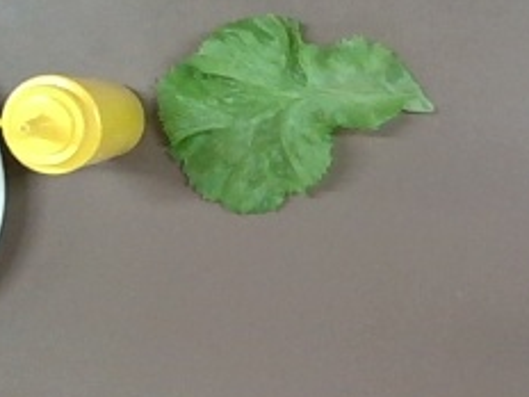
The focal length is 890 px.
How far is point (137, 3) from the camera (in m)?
0.554
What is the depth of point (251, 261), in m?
0.582
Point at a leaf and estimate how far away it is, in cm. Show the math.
Position in the image: (251, 110)
Endpoints: (180, 164), (367, 42)
Span in pixels = sqrt((367 - 180)^2 + (164 - 42)^2) = 223 px
Real span: about 14.0 cm
Depth = focal length * real span / span in pixels = 890 * 14.0 / 223 = 55.9 cm
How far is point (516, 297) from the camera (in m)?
0.592
